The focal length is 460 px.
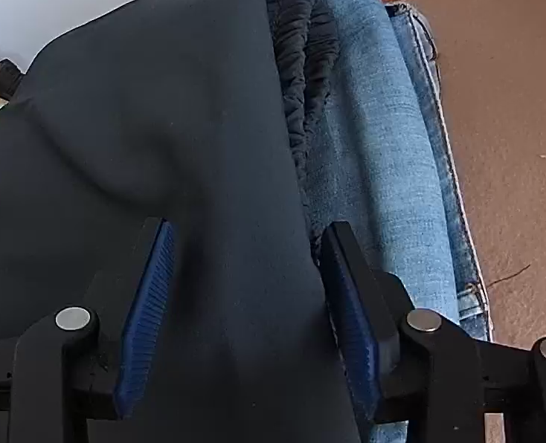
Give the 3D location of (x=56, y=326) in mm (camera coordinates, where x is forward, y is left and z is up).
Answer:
(79, 40, -22)

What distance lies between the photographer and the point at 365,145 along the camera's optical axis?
15.7cm

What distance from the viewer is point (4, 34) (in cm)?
33.4

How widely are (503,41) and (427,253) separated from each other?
0.478 feet

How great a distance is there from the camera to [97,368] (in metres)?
0.072

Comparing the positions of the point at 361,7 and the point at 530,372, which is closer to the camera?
the point at 530,372

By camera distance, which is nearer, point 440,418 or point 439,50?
point 440,418

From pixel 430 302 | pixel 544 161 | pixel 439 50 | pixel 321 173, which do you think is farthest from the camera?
pixel 439 50

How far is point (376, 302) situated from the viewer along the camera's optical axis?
0.087m

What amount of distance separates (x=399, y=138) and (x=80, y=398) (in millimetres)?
129

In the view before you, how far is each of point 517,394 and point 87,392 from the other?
2.89 inches

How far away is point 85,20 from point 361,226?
312 mm

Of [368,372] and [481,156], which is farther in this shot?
[481,156]

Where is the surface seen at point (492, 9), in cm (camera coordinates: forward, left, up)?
(22.1, -12.9, 11.4)

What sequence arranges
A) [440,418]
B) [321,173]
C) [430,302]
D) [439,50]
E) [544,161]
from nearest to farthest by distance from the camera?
1. [440,418]
2. [430,302]
3. [321,173]
4. [544,161]
5. [439,50]

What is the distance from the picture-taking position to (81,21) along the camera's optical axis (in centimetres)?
33.7

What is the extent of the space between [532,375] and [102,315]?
7.9 cm

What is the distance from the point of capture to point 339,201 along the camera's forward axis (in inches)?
6.12

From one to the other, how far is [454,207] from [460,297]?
3.3 centimetres

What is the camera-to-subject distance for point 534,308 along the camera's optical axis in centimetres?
16.6

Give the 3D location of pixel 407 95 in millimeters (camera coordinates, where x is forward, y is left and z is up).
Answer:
(164, -51, 46)

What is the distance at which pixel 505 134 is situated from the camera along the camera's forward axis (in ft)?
0.646

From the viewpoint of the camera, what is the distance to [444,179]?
0.521ft
